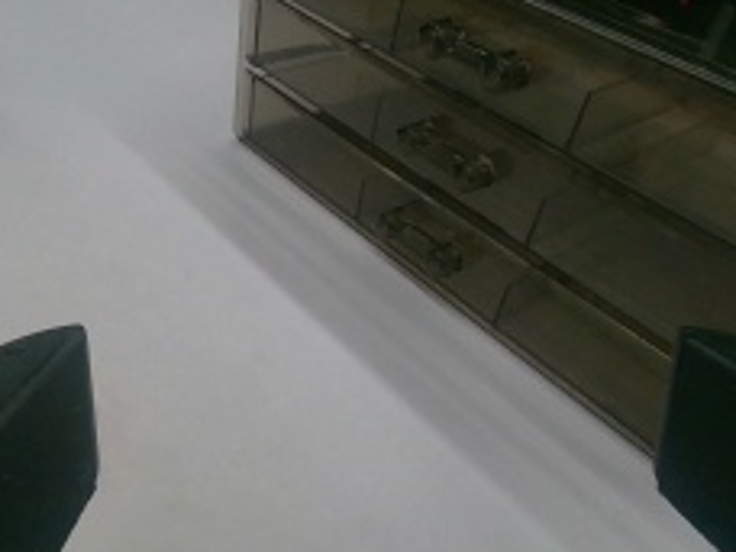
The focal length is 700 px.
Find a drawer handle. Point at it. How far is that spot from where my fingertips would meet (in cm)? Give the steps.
Where the fingertips would meet: pixel (354, 357), depth ≈ 11.2 cm
Drawer handle: pixel (450, 150), depth ≈ 22.6 cm
Ahead = object depth - fingertip depth = 22.6 - 11.2 = 11.4 cm
Right of the fingertips ≈ 4.0 cm
Down from the fingertips ≈ -6.0 cm
Total distance = √(ahead² + right² + down²) = √(11.4² + 4.0² + (-6.0)²) = 13.5 cm
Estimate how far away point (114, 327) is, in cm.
22.7
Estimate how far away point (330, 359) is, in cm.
22.6
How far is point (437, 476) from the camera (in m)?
0.197
